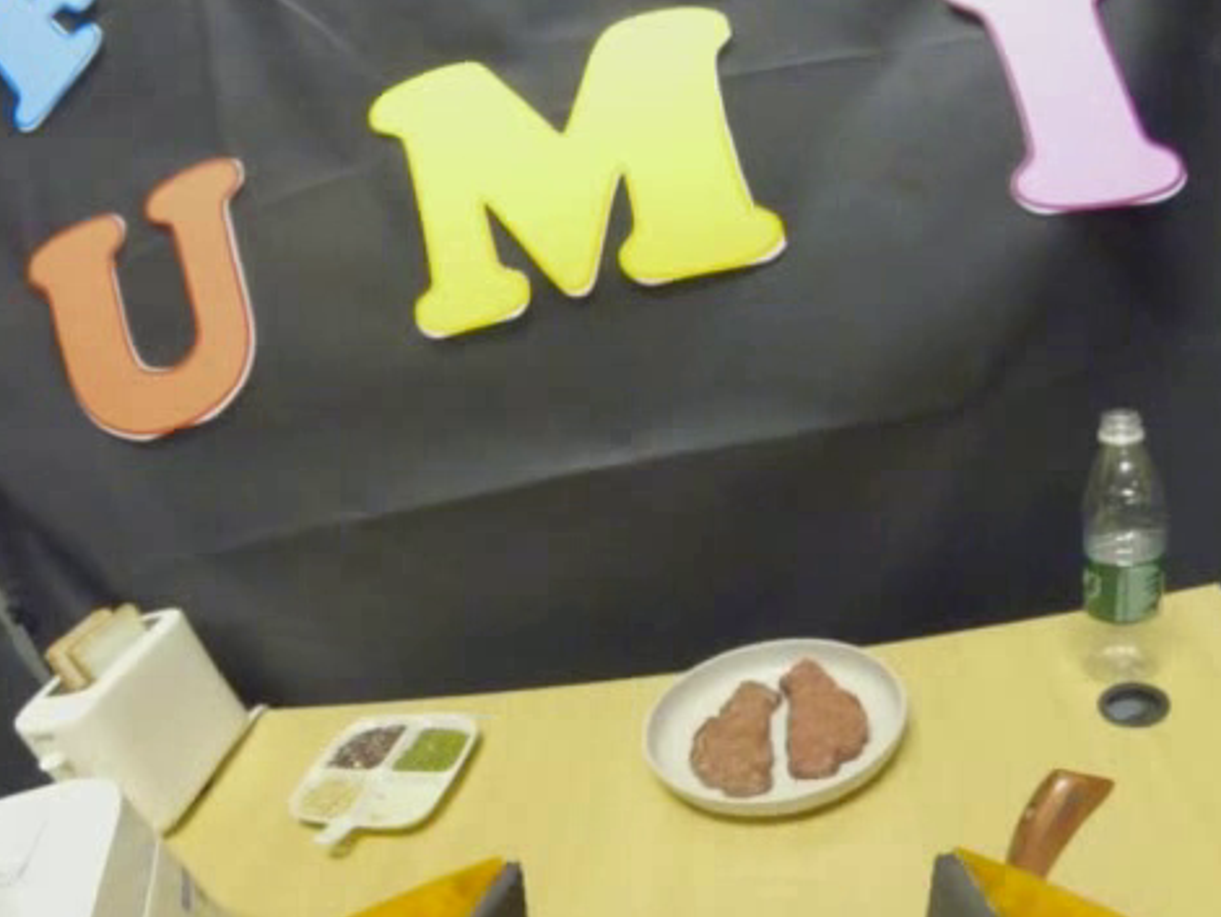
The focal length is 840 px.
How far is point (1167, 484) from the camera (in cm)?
75.9
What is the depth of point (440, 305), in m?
0.754
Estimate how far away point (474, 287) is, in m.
0.749
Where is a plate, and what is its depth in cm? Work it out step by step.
Location: (754, 666)
Endpoints: (645, 728), (905, 728)
Span in pixels = 905 - 645 = 260 px
Physical span ≈ 20.4 cm
Distance from the camera = focal length × physical span / span in pixels = 840 × 20.4 / 260 = 65.9 cm
